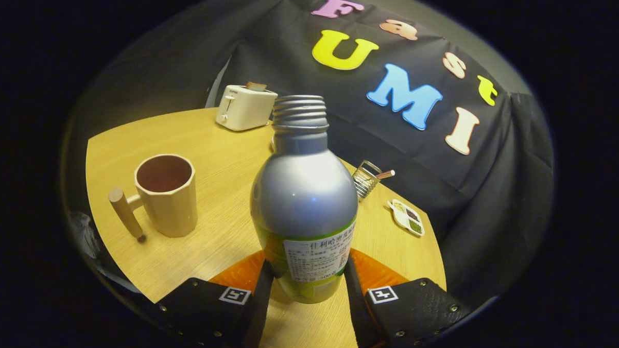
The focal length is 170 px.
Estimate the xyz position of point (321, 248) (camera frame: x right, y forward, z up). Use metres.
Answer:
(0.006, 0.079, -0.044)

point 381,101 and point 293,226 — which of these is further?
point 381,101

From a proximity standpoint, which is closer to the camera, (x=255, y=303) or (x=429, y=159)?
(x=255, y=303)

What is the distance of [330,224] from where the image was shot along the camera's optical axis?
0.248 ft

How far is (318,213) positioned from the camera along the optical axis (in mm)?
73

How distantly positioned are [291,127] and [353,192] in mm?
49

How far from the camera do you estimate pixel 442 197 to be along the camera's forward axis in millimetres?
652

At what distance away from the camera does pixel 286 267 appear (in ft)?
0.294

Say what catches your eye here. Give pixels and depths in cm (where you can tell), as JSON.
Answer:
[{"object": "small white dish", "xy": [407, 217], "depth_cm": 44.8}, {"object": "round wooden table", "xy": [219, 161], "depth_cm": 37.1}, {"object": "wire holder", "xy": [365, 178]}, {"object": "orange coaster", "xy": [237, 274], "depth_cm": 8.7}, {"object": "silver bottle", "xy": [304, 197], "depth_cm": 7.3}, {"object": "white toaster", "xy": [244, 105], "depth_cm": 48.3}]

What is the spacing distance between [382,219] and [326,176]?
41.2 cm

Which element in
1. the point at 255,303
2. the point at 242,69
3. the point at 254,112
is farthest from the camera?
the point at 242,69

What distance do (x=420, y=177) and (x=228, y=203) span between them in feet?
2.623

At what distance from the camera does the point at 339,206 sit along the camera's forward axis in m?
0.077

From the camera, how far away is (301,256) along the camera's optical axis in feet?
0.264

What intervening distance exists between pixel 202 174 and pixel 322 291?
1.089ft

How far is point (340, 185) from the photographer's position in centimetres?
8.0

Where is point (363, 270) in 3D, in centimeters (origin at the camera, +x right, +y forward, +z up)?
(3.8, 9.5, -7.6)

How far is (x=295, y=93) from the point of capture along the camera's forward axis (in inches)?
31.00
